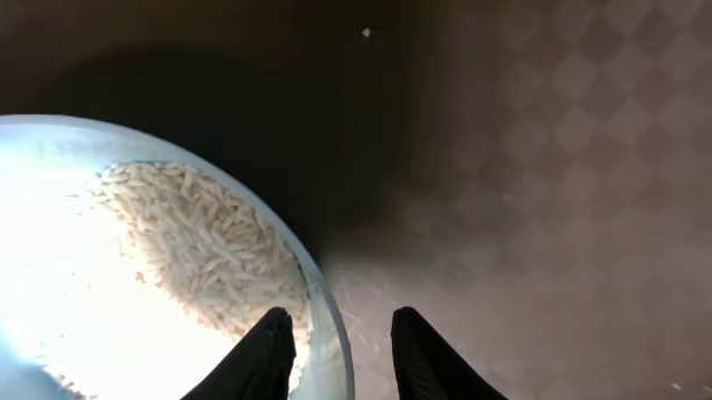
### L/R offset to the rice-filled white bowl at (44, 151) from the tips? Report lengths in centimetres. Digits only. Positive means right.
-7.3

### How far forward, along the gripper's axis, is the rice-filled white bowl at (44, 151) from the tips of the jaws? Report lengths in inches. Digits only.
0.8

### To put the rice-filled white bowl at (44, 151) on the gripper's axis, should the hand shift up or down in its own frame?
up

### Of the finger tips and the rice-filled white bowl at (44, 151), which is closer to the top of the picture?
the rice-filled white bowl at (44, 151)

